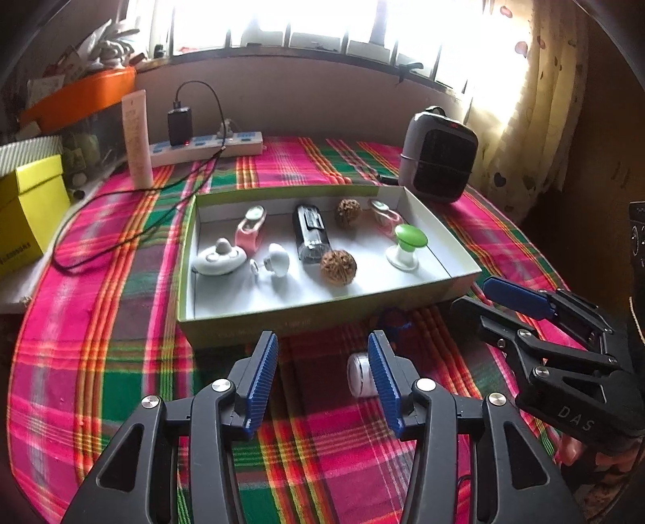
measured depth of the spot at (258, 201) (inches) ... 9
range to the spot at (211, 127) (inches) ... 18
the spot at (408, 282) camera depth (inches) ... 9
